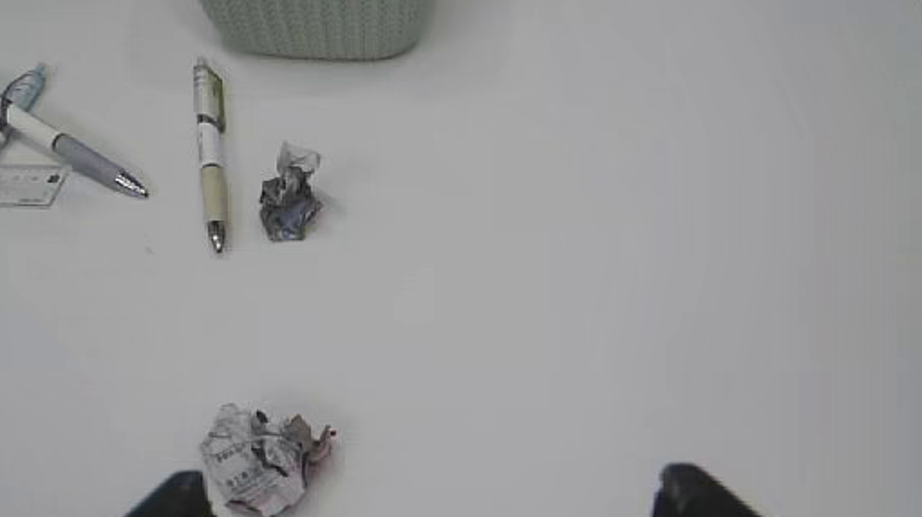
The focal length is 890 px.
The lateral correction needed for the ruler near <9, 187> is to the left.
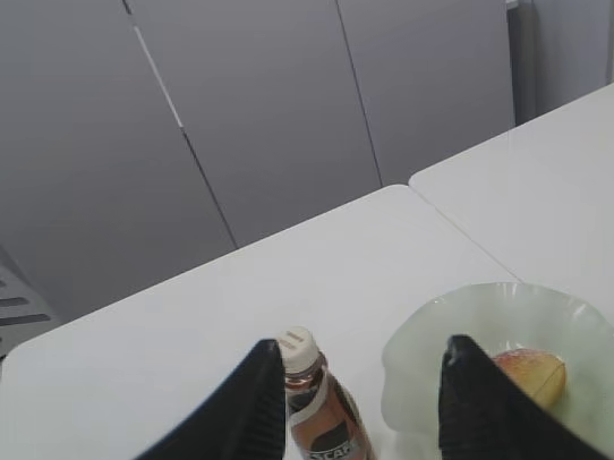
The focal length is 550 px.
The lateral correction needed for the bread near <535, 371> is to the right.
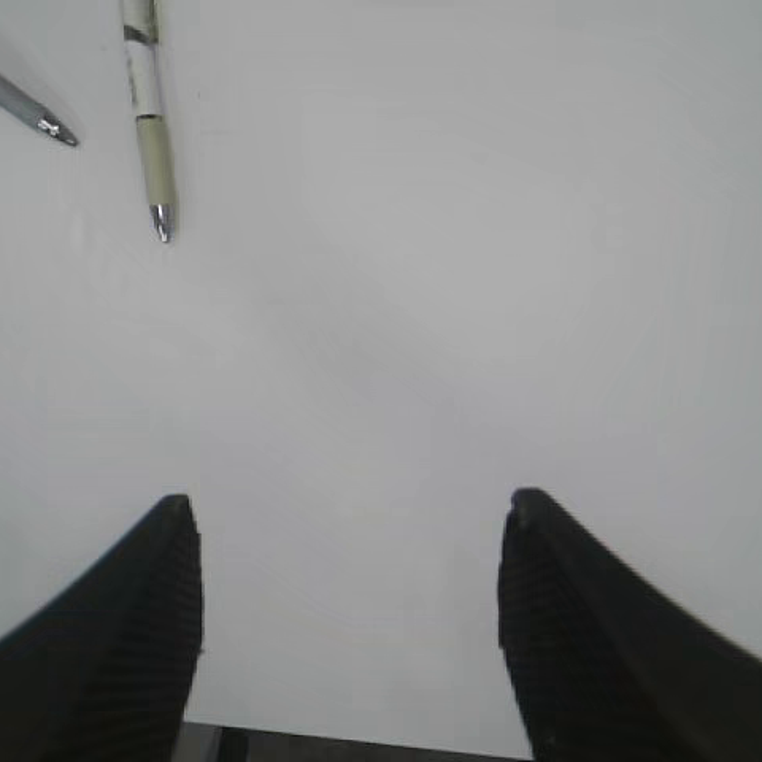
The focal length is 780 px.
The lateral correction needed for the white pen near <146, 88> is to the left.
